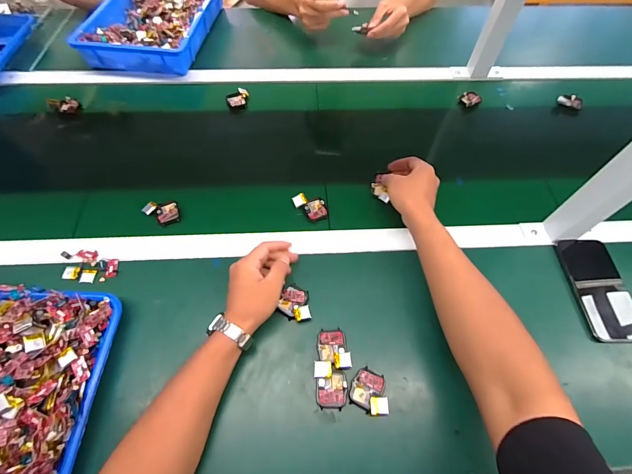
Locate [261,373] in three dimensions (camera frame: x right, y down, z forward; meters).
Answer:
(-0.070, 0.175, 0.427)

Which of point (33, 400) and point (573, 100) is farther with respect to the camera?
point (573, 100)

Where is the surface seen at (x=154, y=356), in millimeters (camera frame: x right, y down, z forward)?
(-212, 157, 435)

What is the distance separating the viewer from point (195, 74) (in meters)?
0.753

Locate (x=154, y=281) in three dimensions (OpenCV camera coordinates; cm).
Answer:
(-23.4, 6.5, 48.0)

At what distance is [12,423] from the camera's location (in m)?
0.352

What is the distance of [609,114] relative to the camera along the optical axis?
2.137ft

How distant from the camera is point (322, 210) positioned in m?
0.551

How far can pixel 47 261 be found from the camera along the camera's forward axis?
49.2cm

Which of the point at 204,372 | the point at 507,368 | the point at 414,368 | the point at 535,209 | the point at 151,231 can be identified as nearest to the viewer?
the point at 507,368

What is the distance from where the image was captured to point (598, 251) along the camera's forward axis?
51.9 centimetres

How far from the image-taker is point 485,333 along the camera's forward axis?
0.358 metres

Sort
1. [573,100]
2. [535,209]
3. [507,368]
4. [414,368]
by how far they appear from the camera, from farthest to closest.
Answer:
[573,100]
[535,209]
[414,368]
[507,368]

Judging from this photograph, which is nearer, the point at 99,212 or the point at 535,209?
the point at 99,212

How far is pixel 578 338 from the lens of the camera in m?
0.457

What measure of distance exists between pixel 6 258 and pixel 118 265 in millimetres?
166

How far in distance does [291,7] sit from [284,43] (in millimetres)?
82

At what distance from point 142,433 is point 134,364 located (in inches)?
4.07

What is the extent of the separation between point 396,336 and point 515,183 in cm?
39.0

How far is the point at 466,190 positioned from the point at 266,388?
1.794ft

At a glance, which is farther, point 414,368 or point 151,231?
point 151,231

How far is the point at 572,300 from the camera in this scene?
1.589 feet

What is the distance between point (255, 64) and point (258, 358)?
756 millimetres
